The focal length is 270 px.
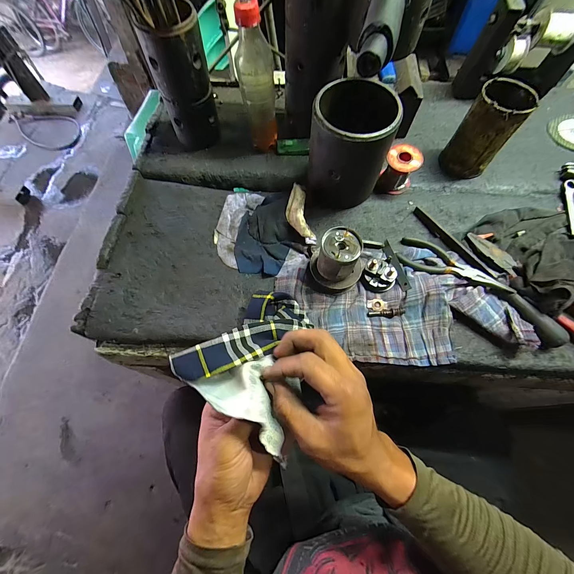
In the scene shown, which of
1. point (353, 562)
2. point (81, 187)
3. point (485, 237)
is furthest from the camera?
point (81, 187)

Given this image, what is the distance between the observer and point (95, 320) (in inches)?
14.17

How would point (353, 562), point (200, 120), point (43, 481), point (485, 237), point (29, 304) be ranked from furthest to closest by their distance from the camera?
point (29, 304)
point (43, 481)
point (200, 120)
point (485, 237)
point (353, 562)

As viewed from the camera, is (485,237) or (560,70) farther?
(560,70)

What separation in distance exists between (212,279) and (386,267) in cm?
24.9

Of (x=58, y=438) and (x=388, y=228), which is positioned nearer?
(x=388, y=228)

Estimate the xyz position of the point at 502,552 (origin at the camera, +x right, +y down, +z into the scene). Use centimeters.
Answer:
(19.1, 23.5, 23.8)

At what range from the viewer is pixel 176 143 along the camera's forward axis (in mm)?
501

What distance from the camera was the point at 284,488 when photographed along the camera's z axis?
0.412 m

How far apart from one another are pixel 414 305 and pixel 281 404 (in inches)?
9.19

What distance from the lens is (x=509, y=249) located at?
40.7 cm

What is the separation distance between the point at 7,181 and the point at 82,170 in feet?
1.608

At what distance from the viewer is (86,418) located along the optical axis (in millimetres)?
1085

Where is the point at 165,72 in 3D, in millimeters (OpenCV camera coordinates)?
(-168, -297, 373)

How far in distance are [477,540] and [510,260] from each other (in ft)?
1.101

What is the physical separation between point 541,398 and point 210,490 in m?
0.626

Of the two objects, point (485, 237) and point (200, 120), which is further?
point (200, 120)

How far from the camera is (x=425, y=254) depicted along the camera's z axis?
397 millimetres

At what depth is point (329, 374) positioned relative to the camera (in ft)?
0.747

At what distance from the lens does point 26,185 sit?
1977 mm

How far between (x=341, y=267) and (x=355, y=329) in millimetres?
88

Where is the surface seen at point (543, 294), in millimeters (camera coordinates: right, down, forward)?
(324, 9, 340)

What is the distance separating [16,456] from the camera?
105.0 centimetres
